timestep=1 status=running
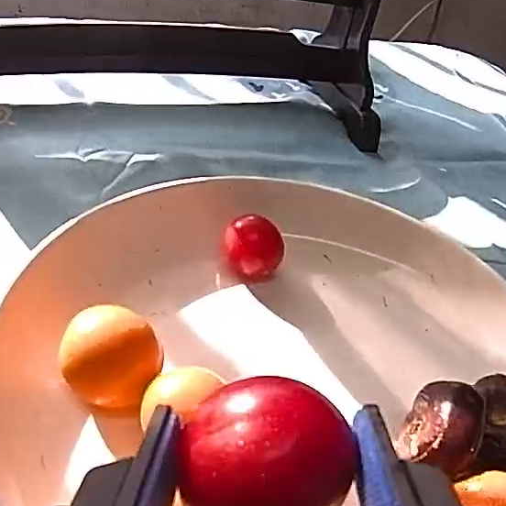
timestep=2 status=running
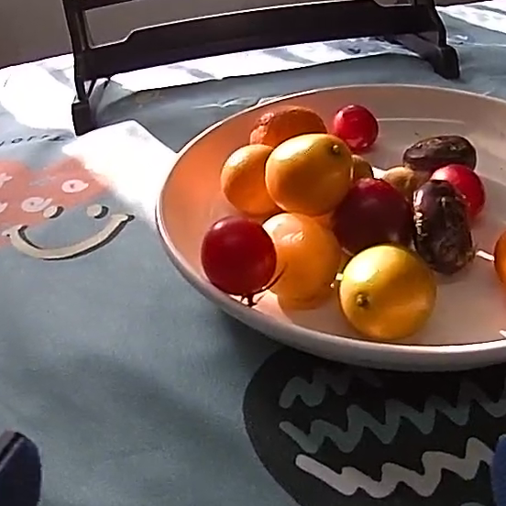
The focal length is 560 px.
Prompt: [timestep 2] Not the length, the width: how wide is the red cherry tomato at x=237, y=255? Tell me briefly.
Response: Around 2.9 centimeters across.

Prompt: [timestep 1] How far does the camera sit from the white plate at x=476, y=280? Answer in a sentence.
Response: The camera is 28.8 centimeters from the white plate at x=476, y=280.

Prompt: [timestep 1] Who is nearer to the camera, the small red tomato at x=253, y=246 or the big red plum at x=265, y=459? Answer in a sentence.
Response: The big red plum is nearer the lens.

